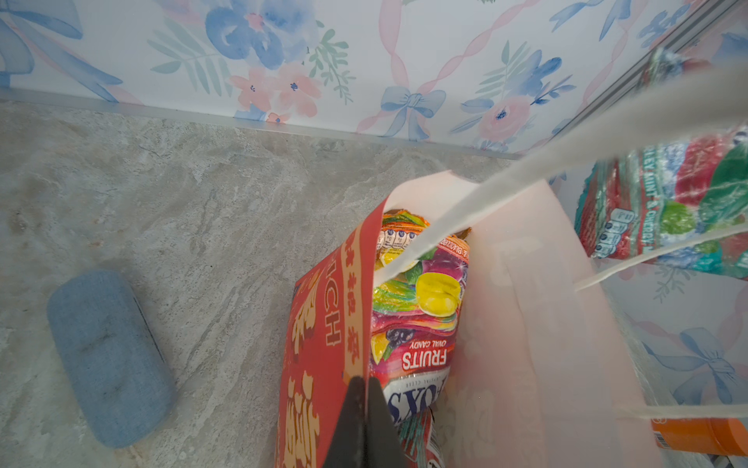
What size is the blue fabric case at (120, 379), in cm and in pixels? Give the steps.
Physical span ≈ 15.7 cm
Edges: (73, 278), (146, 434)
Span in the image = √((146 − 73)² + (434 − 278)²) = 172 px
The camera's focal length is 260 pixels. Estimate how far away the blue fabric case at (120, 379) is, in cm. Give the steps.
Distance = focal length × physical span ÷ span in the image = 260 × 15.7 ÷ 172 = 23.7 cm
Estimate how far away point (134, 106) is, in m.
0.401
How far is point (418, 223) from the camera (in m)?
0.171
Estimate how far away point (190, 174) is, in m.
0.376
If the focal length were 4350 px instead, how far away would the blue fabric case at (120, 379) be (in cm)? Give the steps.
Distance = focal length × physical span ÷ span in the image = 4350 × 15.7 ÷ 172 = 397.1 cm
